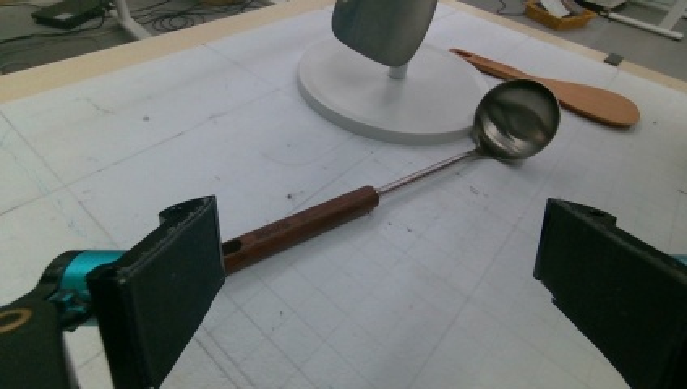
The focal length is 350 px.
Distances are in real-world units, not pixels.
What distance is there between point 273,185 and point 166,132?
0.360 feet

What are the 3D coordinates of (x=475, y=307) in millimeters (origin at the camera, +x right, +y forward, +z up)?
(80, 212, -68)

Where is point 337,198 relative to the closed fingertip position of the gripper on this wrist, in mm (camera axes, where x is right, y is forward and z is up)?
(-14, 128, 5)

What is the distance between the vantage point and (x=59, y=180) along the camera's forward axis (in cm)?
24.6

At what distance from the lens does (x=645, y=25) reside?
7.834 feet

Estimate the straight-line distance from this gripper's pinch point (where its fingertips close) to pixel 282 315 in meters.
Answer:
0.111

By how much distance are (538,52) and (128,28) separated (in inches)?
67.34

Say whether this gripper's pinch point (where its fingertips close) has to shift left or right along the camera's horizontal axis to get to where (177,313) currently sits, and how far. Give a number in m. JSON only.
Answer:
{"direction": "left", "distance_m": 0.043}

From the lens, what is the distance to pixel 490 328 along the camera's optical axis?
0.668 feet

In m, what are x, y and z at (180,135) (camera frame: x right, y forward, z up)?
(-0.136, 0.293, 0.049)

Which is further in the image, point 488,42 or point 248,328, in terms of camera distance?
point 488,42

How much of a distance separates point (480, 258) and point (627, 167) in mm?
207

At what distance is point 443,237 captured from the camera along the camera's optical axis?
24.7 centimetres

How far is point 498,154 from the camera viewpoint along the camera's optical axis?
309 mm

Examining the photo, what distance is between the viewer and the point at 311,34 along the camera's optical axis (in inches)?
17.77

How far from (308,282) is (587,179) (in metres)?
0.264

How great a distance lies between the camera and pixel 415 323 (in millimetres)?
201

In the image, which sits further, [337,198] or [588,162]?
[588,162]

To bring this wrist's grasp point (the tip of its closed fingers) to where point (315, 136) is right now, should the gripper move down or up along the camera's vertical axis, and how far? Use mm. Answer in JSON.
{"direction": "up", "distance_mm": 58}

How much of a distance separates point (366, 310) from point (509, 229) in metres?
0.128

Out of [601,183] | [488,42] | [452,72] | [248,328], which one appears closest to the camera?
[248,328]

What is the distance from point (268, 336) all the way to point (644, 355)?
0.165m

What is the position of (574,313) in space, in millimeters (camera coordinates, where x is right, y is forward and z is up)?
(52, 78, -27)

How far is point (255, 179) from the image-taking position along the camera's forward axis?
0.267 meters

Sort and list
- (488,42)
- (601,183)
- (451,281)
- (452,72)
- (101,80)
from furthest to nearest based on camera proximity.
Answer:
(488,42), (452,72), (101,80), (601,183), (451,281)

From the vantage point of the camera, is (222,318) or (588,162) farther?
(588,162)

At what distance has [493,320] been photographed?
20.7 cm
